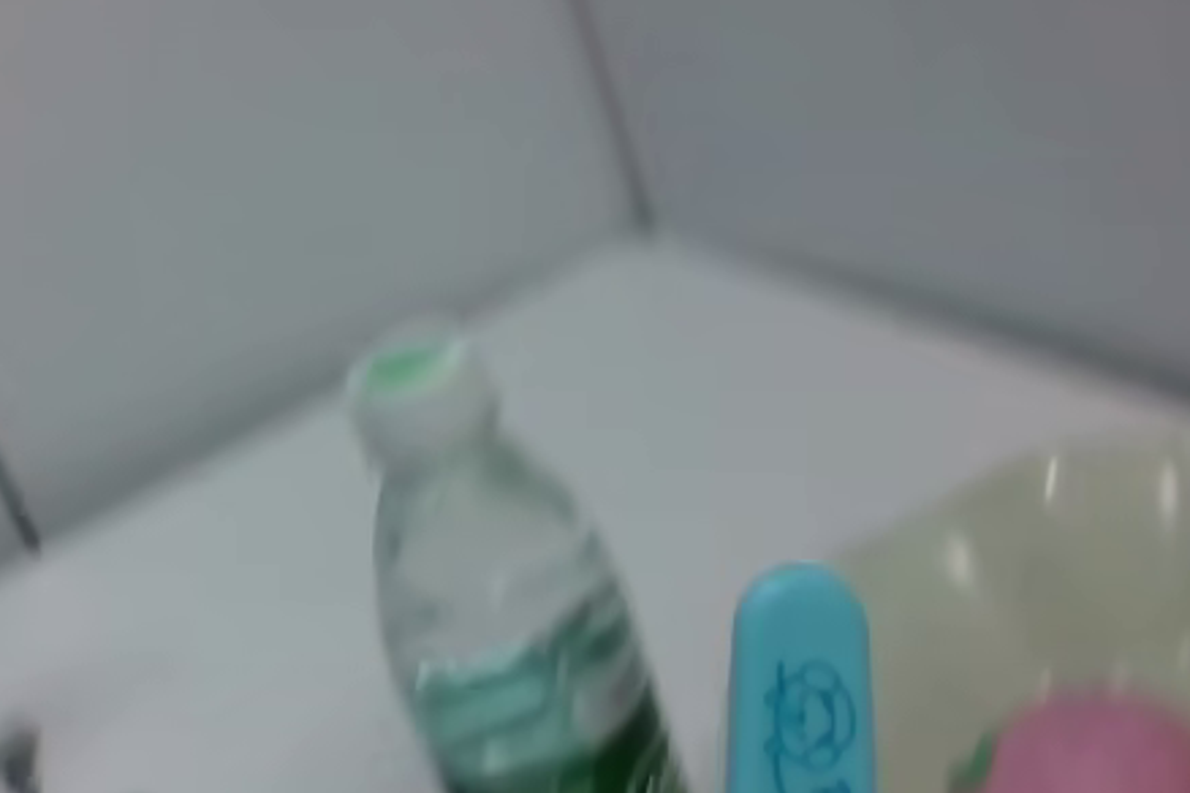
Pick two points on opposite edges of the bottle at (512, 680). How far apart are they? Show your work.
Real size ≈ 5.9 cm
Opposite edges: (412, 724), (634, 629)
Apparent size = √((634 - 412)² + (724 - 629)²) = 241 px
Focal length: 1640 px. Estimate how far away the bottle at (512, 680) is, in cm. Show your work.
Distance = focal length × real size / apparent size = 1640 × 5.9 / 241 = 40.1 cm
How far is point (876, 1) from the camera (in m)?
0.63
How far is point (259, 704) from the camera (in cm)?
60.6
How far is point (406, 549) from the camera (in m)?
0.38
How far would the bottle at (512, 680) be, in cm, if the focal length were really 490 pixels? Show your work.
Distance = focal length × real size / apparent size = 490 × 5.9 / 241 = 12.0 cm
